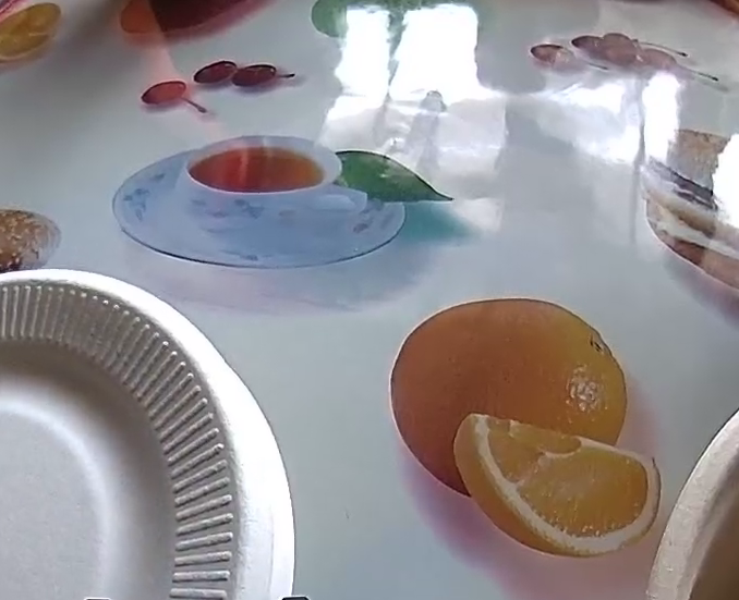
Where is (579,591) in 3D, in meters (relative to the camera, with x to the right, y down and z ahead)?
(0.053, 0.065, 0.143)

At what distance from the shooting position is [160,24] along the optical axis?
33.8cm

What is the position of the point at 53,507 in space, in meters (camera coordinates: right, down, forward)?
(-0.079, 0.052, 0.150)

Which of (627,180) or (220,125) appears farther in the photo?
(220,125)

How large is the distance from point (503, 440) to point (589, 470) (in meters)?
0.024

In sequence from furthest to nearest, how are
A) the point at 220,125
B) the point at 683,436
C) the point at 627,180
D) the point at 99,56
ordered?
the point at 99,56
the point at 220,125
the point at 627,180
the point at 683,436

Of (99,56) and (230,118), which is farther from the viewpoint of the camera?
(99,56)

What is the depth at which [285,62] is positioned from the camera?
29.2cm

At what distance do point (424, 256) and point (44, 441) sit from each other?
12.6 centimetres

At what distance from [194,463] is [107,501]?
2.7 cm

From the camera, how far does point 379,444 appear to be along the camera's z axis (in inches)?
6.73

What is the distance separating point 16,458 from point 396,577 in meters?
0.106

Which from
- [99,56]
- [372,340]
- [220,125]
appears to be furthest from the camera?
[99,56]

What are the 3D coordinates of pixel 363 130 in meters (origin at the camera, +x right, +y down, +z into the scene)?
(0.000, -0.065, 0.253)

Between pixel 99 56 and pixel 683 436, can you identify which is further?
pixel 99 56

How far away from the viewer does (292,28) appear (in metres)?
0.312

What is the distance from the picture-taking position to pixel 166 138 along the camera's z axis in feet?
0.874

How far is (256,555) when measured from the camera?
129 mm

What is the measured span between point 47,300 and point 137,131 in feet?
0.396

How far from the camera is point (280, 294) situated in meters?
0.205

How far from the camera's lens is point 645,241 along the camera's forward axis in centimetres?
21.0

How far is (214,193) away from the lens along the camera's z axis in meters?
0.239

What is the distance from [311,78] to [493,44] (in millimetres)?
84
